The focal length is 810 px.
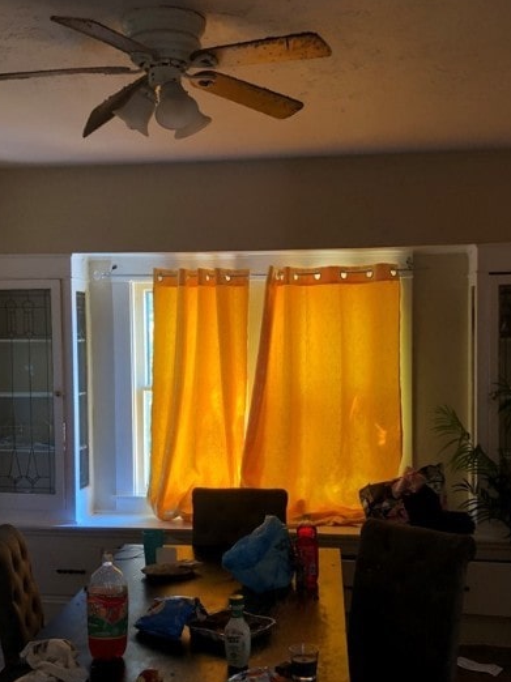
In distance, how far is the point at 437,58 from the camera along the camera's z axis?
2.78 metres

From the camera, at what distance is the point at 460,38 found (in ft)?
8.58

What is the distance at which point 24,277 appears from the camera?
441 centimetres

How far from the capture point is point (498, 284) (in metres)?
4.10

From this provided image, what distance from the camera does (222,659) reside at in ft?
6.92

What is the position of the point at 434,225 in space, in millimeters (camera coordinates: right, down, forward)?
(901, -580, 4136)

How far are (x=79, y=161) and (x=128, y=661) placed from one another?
2.87m

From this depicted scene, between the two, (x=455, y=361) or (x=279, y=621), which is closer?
(x=279, y=621)

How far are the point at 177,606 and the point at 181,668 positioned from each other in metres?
0.28

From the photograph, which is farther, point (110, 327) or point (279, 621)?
point (110, 327)

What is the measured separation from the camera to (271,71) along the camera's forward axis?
9.39ft

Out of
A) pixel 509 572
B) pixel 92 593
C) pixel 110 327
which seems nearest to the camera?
pixel 92 593

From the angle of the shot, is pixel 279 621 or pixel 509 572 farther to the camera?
pixel 509 572

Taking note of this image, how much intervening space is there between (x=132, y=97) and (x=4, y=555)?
1.44 metres

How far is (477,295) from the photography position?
4.13 m

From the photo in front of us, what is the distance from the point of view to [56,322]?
14.4ft

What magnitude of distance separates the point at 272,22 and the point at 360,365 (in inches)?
91.9

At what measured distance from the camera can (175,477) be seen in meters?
4.55

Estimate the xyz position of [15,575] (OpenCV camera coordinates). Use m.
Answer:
(-0.77, 0.75, 2.54)

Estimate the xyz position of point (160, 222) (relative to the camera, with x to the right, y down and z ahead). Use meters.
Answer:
(-0.51, -0.63, 4.33)

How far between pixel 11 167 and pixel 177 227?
3.16 ft

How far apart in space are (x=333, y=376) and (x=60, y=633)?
8.08ft

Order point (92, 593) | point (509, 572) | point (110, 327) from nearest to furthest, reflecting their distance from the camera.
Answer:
point (92, 593) < point (509, 572) < point (110, 327)
